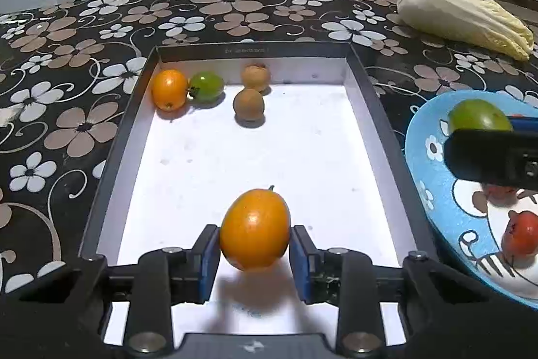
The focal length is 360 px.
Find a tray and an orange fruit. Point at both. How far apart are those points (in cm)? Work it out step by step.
Tray: at (373, 97), depth ≈ 25.2 cm
Orange fruit: at (255, 229), depth ≈ 14.4 cm
Gap in the image plane ≈ 11.0 cm
Depth gap = 25.2 - 14.4 = 10.8 cm
Total distance = sqrt(gap in the image plane^2 + depth gap^2) = sqrt(11.0^2 + 10.8^2) = 15.4 cm
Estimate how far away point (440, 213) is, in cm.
21.8
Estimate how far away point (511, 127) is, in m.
0.117
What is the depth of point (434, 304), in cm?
6.9
